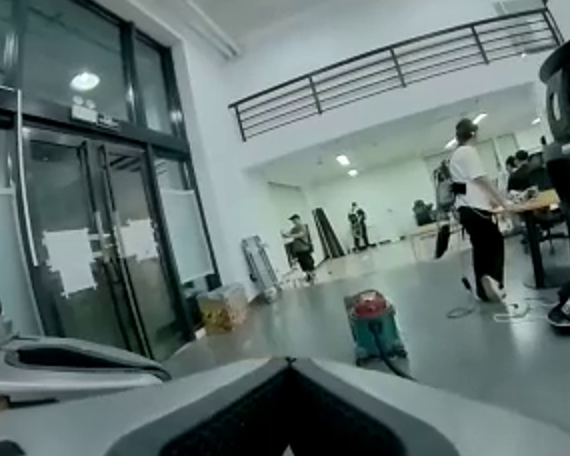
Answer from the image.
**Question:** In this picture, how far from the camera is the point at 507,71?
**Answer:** 4.1 metres.

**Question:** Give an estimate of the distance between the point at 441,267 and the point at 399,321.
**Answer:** 1.9 metres.

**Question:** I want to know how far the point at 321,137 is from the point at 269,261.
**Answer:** 2.4 metres.

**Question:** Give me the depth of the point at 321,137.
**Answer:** 5.2 metres.

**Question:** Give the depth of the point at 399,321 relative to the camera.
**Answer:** 2.6 metres.

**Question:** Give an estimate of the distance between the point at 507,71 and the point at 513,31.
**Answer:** 0.9 metres.

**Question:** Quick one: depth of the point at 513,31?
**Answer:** 4.0 metres.

